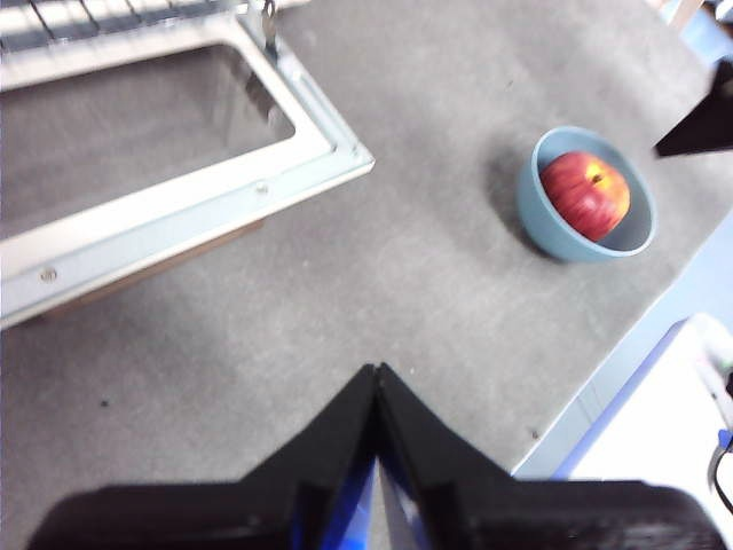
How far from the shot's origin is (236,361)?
0.312 metres

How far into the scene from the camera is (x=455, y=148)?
46.5 centimetres

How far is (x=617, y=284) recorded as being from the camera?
1.534 feet

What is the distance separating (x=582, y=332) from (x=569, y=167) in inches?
5.33

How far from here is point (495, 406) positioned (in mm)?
366

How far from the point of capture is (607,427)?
0.395 meters

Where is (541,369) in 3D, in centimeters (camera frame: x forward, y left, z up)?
(39.4, -12.5, -7.1)

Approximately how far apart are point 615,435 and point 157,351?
0.330m

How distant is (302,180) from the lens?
0.330 meters

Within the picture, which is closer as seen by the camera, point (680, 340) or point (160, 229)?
point (160, 229)

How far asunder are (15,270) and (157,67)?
0.203 meters

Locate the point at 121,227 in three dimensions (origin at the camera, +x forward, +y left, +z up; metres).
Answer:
(0.275, 0.133, 0.026)

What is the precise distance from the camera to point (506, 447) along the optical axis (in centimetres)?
35.5

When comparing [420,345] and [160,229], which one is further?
[420,345]

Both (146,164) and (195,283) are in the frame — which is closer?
(195,283)

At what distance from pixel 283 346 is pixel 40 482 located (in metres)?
0.140

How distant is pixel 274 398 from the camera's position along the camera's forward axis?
0.311 m

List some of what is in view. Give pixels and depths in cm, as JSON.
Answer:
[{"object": "door", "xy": [150, 171], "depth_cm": 34.6}, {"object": "blue bowl", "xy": [538, 212], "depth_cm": 41.3}, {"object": "red apple", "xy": [584, 191], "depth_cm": 41.5}]
